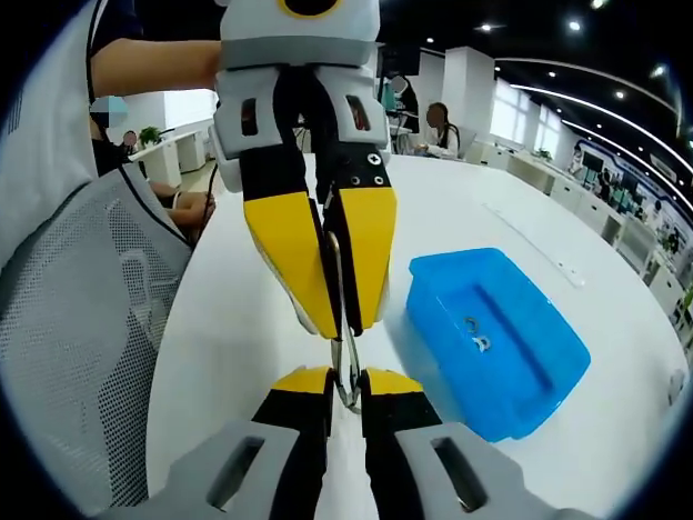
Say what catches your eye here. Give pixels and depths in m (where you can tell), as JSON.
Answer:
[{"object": "blue container", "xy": [525, 363], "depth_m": 0.161}, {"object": "mesh chair", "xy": [70, 347]}]

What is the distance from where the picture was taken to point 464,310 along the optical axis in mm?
217

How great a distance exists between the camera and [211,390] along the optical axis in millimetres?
138

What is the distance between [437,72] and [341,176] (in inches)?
202.90

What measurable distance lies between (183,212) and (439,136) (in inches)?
88.13

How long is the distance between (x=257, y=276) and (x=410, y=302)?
16.4cm

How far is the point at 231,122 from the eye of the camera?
0.238 feet

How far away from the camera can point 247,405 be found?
0.444 ft

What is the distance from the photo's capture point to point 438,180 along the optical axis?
1.940 ft

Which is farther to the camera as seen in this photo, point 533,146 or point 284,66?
point 533,146

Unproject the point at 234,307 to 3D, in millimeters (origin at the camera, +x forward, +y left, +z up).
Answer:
(208, 109, -46)

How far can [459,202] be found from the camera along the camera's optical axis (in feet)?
1.54

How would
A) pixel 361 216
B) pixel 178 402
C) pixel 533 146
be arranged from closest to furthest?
pixel 361 216 → pixel 178 402 → pixel 533 146

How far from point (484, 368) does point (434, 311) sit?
6.3 centimetres

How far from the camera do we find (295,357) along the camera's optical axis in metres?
0.17

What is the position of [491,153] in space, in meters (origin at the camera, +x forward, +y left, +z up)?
(2.637, -2.054, 1.521)

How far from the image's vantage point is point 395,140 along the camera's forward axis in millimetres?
2136

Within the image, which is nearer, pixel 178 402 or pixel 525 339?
pixel 178 402
